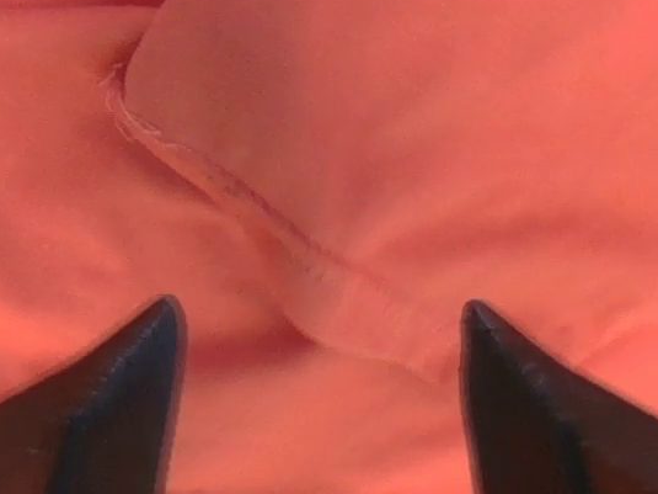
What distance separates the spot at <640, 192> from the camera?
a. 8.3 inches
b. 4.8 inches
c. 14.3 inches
a
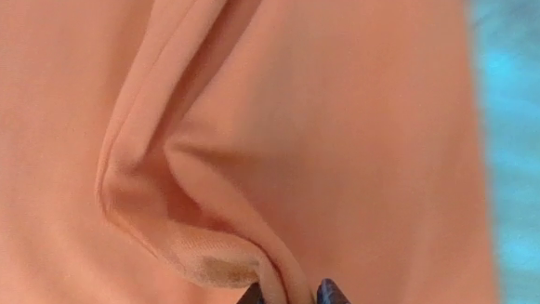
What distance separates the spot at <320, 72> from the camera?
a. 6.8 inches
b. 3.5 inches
a
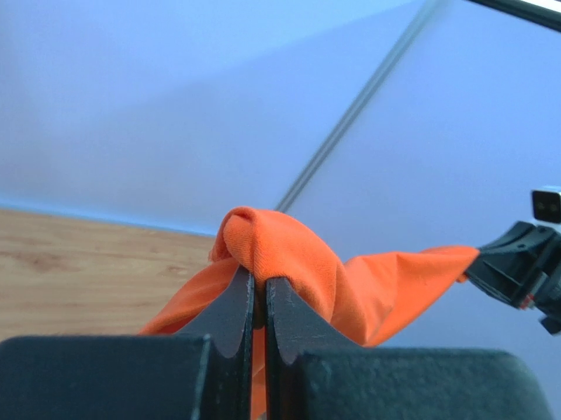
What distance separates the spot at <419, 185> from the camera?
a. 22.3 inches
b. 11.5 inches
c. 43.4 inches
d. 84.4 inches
c
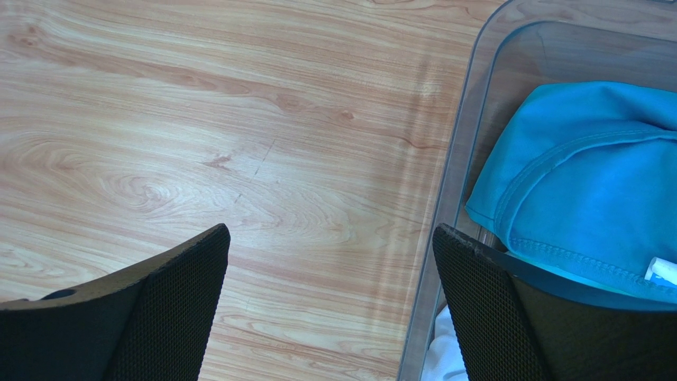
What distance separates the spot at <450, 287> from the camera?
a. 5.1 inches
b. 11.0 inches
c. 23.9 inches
a
